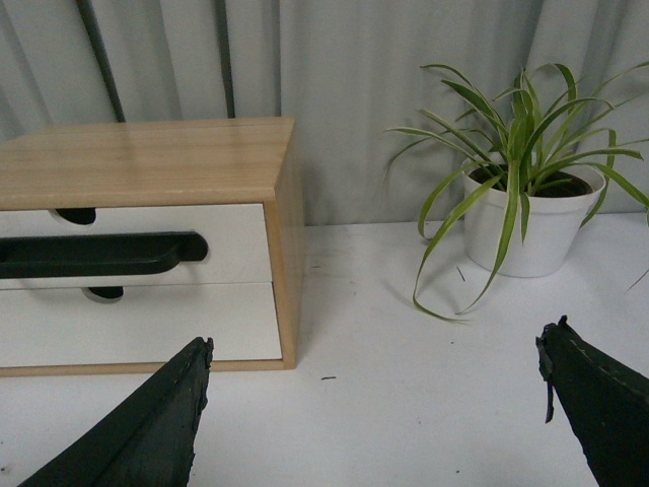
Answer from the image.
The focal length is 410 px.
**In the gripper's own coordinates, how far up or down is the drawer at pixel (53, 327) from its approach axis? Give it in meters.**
down 0.195 metres

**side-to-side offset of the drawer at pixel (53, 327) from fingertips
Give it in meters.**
left 0.277 metres

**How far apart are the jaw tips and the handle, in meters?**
0.283 metres

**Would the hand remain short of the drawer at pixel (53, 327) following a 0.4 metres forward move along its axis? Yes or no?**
no

